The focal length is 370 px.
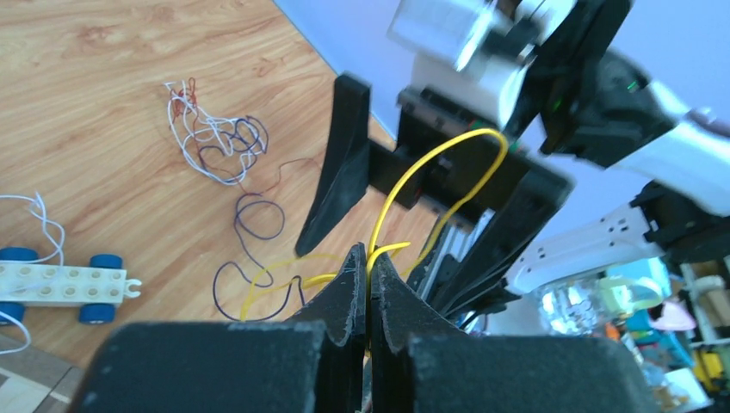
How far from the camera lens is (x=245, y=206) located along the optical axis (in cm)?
50.0

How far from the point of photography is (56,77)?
41.5 centimetres

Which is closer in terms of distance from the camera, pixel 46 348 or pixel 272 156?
pixel 46 348

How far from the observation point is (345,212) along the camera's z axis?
27.0cm

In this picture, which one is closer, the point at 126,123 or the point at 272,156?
the point at 126,123

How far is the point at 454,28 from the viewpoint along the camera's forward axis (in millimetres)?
153

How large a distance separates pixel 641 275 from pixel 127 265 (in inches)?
35.81

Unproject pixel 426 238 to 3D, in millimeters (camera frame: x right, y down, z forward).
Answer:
(106, 56, 725)

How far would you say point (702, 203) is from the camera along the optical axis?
0.37m

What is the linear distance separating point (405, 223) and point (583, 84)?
1.561 ft

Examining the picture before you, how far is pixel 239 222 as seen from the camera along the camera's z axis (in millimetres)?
484

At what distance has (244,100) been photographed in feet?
1.90

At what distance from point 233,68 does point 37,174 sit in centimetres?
31.7

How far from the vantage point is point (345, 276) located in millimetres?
106

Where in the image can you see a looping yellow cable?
(487, 132)

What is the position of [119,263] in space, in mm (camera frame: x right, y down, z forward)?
(-244, 52, 356)

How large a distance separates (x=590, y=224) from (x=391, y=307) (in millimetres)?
490

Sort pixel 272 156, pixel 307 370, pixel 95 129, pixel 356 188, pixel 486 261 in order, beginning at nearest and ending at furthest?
pixel 307 370, pixel 486 261, pixel 356 188, pixel 95 129, pixel 272 156
